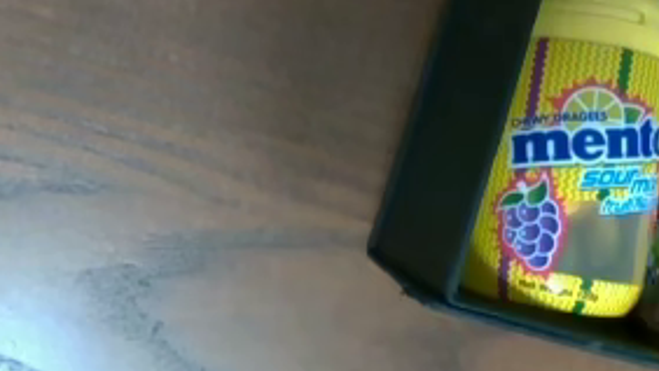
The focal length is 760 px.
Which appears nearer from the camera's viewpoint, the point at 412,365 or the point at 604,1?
the point at 604,1

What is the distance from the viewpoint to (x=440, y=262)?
195mm

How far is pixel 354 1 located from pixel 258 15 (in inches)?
1.32

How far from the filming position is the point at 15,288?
0.828 feet

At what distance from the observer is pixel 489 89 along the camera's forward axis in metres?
0.200

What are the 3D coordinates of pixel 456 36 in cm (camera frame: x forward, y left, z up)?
(24.6, -4.2, 4.9)

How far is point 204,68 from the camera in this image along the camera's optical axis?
0.256m

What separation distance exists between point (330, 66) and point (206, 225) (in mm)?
69

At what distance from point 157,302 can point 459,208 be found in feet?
0.383

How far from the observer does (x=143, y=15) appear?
252 mm

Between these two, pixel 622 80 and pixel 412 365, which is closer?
pixel 622 80

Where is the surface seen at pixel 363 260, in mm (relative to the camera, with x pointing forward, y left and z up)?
(268, -12, -26)

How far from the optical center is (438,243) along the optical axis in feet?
0.663

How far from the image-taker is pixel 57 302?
0.835ft

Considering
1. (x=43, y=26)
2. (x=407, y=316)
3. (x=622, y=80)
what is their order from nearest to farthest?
(x=622, y=80) → (x=43, y=26) → (x=407, y=316)

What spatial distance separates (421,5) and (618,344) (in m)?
0.130

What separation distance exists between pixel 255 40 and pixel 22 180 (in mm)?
89

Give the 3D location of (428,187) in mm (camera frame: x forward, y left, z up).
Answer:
(225, -30, -1)

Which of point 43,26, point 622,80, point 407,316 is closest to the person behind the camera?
point 622,80

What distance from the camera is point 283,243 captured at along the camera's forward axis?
0.865ft

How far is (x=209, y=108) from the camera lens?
25.7 centimetres

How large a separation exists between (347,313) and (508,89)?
114 millimetres
